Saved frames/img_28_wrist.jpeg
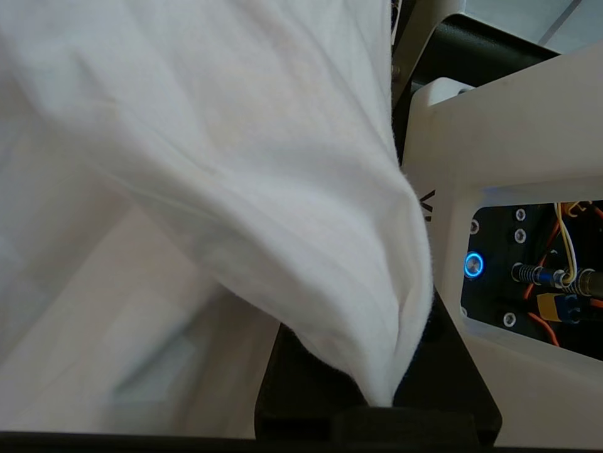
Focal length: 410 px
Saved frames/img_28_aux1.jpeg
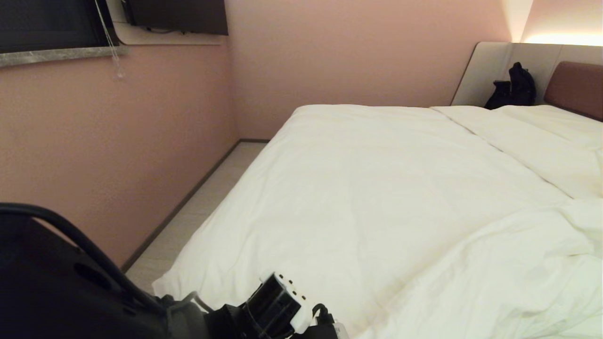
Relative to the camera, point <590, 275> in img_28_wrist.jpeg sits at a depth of 242 millimetres.
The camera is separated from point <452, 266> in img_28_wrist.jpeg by 194 millimetres.
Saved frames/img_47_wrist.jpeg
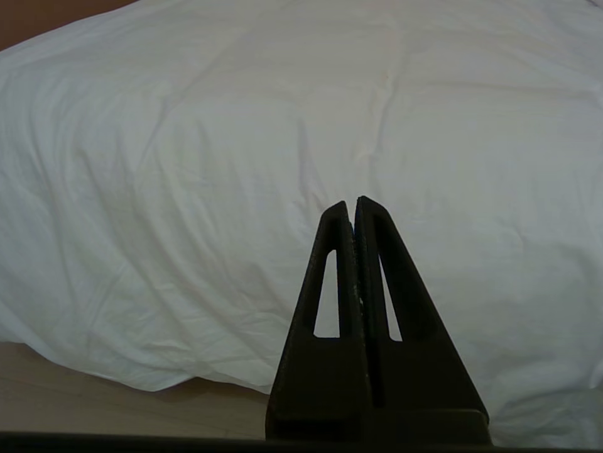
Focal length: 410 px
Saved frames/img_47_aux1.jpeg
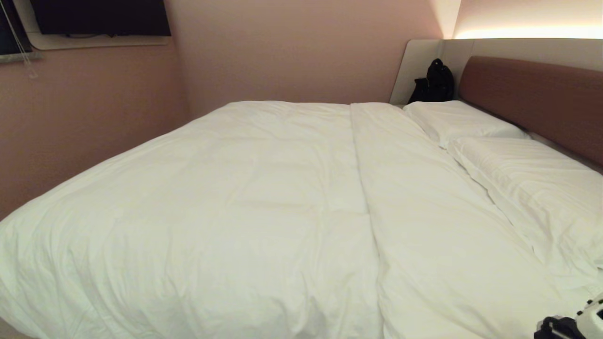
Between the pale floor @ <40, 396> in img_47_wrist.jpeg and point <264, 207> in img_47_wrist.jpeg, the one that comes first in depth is point <264, 207> in img_47_wrist.jpeg.
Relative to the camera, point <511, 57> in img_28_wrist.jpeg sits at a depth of 247 millimetres.
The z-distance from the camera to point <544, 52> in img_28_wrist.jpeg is 252 millimetres.
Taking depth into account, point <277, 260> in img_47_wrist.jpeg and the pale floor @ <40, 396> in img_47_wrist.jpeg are 724 millimetres apart.
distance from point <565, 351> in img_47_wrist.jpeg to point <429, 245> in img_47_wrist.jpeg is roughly 186 millimetres
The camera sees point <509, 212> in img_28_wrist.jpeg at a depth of 273 millimetres.
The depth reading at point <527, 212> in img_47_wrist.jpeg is 429 millimetres.
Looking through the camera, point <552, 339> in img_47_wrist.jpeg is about 428 millimetres away.
